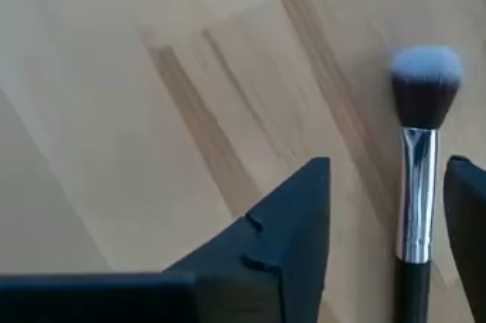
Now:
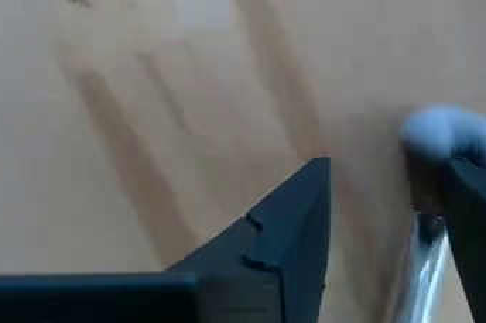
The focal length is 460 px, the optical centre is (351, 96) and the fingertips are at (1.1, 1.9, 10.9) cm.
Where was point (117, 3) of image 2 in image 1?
out of view
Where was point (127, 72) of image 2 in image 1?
[194, 47]
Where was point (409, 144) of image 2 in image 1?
[396, 76]
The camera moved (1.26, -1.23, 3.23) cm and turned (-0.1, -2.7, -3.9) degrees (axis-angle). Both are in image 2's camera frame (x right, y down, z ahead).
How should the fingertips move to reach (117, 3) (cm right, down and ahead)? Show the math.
Match in image 1: out of view, so can't triangulate
Depth by eye ≈ 10.2 cm
Right of the camera = (x - centre x) * depth / focal length = (117 - 351) * 10.2 / 460 = -5.2 cm
Down from the camera = (y - centre y) * depth / focal length = (3 - 96) * 10.2 / 460 = -2.1 cm
Offset = (right, down, depth) - fingertips = (-5.2, -2.1, 10.2) - (1.1, 1.9, 10.9) = (-6.3, -4.0, -0.7) cm
Would closing now pinch that exact spot? no
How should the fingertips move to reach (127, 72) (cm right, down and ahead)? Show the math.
Match in image 1: (194, 47)
Lens distortion: small
With the camera's turn undone = (194, 47) rotated by (0.1, 2.7, 3.9) degrees = (221, 37)
Shift in x = 221 - 127 = 94 px
Pixels from centre = 221 - 351 = -130 px
Depth = (focal length * move right - pixels from centre * move ahead) / shift = (460 * 1.26 - (-130) * 3.23) / 94 = (579.6 - (-419.9)) / 94 = 999.5 / 94 = 10.6 cm
Right of the camera = (x - centre x) * depth / focal length = (127 - 351) * 10.6 / 460 = -5.2 cm
Down from the camera = (y - centre y) * depth / focal length = (72 - 96) * 10.6 / 460 = -0.6 cm
Offset = (right, down, depth) - fingertips = (-5.2, -0.6, 10.6) - (1.1, 1.9, 10.9) = (-6.3, -2.5, -0.3) cm
Would closing now pinch that exact spot? no
